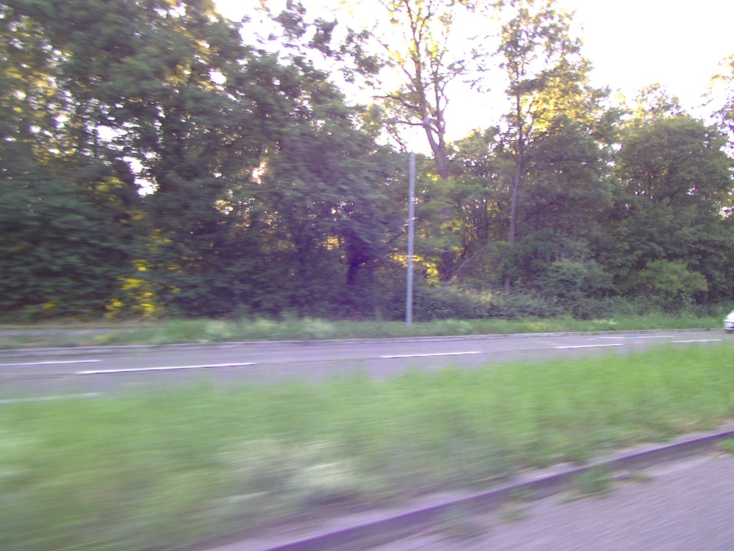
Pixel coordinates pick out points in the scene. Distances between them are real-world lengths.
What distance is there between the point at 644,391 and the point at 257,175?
14.4 metres

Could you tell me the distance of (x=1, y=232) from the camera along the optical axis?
14.7 meters

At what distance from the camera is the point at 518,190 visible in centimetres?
3041

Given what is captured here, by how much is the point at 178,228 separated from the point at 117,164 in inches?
110

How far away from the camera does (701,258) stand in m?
37.6

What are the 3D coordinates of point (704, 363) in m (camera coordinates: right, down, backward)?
(5.02, 1.26, -7.21)

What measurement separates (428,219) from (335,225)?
499 centimetres

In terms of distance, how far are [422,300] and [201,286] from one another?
10.2 metres

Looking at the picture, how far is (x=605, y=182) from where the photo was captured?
30.6 metres

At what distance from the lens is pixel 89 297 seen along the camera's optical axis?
641 inches

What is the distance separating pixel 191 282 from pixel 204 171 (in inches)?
155

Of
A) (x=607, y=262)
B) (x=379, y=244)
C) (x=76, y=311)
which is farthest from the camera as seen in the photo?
(x=607, y=262)

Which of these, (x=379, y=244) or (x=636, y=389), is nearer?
(x=636, y=389)

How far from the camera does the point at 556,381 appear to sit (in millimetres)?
5982

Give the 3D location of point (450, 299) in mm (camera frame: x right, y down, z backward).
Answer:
(4181, 1167, -24279)

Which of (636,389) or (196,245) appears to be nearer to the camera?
(636,389)

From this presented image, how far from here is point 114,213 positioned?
18.9 meters

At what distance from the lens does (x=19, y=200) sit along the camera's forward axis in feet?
45.9

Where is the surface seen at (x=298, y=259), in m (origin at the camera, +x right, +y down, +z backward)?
(-2.79, -0.62, -20.09)

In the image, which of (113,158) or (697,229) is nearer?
(113,158)

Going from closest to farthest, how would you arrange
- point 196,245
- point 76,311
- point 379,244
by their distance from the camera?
point 76,311, point 196,245, point 379,244

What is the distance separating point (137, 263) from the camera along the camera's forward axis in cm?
1715

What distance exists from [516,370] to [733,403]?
260 cm
